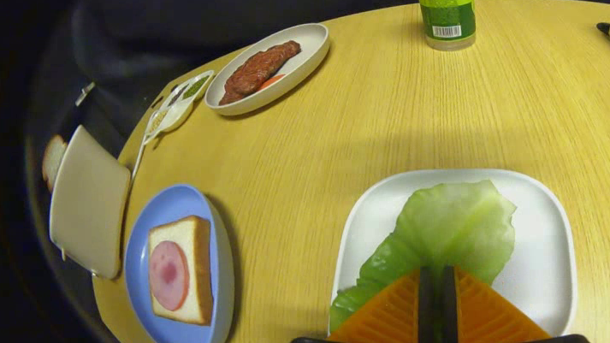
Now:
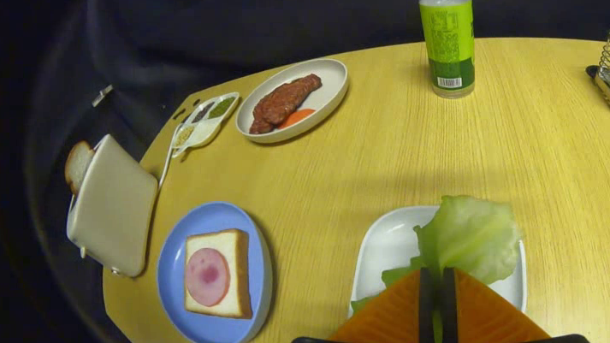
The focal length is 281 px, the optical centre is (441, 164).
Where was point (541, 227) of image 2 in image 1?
[579, 193]
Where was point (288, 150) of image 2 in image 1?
[260, 121]
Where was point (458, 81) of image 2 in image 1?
[457, 30]
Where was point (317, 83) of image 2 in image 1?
[296, 49]
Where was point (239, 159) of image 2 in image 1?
[207, 136]
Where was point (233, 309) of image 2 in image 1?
[194, 313]
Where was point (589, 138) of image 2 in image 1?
out of view
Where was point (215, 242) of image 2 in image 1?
[174, 233]
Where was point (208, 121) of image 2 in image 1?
[181, 102]
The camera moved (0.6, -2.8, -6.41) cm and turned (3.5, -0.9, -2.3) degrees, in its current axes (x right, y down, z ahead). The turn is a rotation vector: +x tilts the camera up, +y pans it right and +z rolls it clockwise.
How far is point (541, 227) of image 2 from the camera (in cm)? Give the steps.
In image 1: (579, 193)
Lens distortion: too large to triangulate
Depth ~ 23.4 cm
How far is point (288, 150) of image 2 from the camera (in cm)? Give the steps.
In image 1: (260, 121)
Lens distortion: too large to triangulate
Depth ~ 34.8 cm
